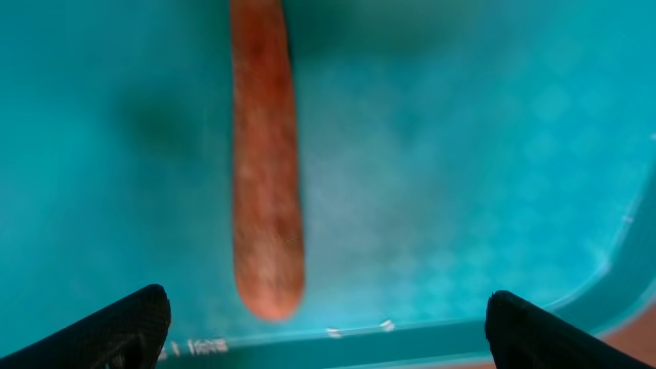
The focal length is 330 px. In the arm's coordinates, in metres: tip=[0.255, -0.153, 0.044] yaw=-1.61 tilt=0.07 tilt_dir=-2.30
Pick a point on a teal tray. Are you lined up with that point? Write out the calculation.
Teal tray: at (475, 100)
Going straight down, the gripper lands at: (321, 210)
Gap right in the image ≈ 0.054 m
Gap up in the image ≈ 0.046 m
Image right, in the arm's axes = (cos(yaw), sin(yaw)) = (cos(-1.61), sin(-1.61)) = (-0.039, -0.999)
Image up, in the arm's axes = (-sin(yaw), cos(yaw)) = (0.999, -0.039)
Move = gap right * image right + gap up * image up = 0.054 * (-0.039, -0.999) + 0.046 * (0.999, -0.039) = (0.044, -0.056) m
Goal = tip + move = (0.255, -0.153) + (0.044, -0.056) = (0.299, -0.209) m
Distance to move = sqrt(0.044^2 + (-0.056)^2) = 0.071 m
Lined up (within 0.02 m)? 0.071 >= 0.02, so no
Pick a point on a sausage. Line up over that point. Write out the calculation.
Sausage: at (268, 231)
Going straight down, the gripper lands at: (321, 210)
Gap right in the image ≈ -0.019 m
Gap up in the image ≈ 0.008 m (measured in the arm's xy plane; from this camera angle, the point appears below the landing spot)
Image right, in the arm's axes = (cos(yaw), sin(yaw)) = (cos(-1.61), sin(-1.61)) = (-0.039, -0.999)
Image up, in the arm's axes = (-sin(yaw), cos(yaw)) = (0.999, -0.039)
Move = gap right * image right + gap up * image up = -0.019 * (-0.039, -0.999) + 0.008 * (0.999, -0.039) = (0.009, 0.019) m
Goal = tip + move = (0.255, -0.153) + (0.009, 0.019) = (0.264, -0.134) m
Distance to move = sqrt(0.009^2 + 0.019^2) = 0.021 m
Lined up before moving (within 0.02 m)? 0.021 >= 0.02, so no
